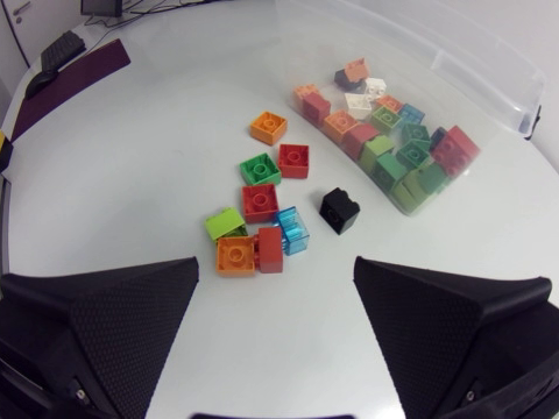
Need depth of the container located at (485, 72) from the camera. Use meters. 0.21 m
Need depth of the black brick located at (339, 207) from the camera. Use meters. 0.23 m
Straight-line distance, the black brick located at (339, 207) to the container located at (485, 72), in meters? 0.24 m
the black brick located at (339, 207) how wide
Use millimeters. 36 mm
